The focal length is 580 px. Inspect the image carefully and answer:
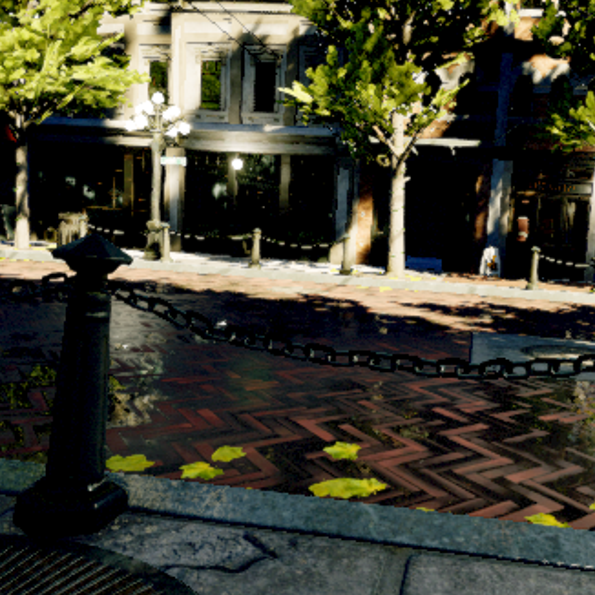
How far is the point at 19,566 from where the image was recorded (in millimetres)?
1695

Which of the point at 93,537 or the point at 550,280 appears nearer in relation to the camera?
the point at 93,537

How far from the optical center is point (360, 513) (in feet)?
6.34

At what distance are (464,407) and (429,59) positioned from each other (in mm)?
10486

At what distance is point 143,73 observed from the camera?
661 inches

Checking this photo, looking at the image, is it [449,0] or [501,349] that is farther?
[449,0]

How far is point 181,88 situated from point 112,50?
2655 mm

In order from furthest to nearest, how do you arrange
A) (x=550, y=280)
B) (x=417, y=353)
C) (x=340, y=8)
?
(x=550, y=280), (x=340, y=8), (x=417, y=353)

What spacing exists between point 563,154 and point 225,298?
10712 mm

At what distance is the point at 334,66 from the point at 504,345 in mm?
7580

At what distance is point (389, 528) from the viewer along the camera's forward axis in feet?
6.01

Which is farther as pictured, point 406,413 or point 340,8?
point 340,8

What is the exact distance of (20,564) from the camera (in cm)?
170

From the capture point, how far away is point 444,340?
19.8 feet

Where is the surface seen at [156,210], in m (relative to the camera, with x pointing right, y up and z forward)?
(-3.01, 1.95, 13.93)

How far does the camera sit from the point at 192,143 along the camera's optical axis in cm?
1752

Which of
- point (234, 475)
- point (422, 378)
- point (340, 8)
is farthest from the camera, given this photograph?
point (340, 8)

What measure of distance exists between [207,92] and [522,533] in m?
17.4

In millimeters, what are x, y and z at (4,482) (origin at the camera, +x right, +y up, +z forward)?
(-962, -629, 2215)

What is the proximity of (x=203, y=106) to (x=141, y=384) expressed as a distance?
14875 mm

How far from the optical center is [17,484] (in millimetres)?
2199

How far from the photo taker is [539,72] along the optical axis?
582 inches

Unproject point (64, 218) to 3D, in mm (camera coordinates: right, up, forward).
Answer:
(-5070, 1806, 14471)
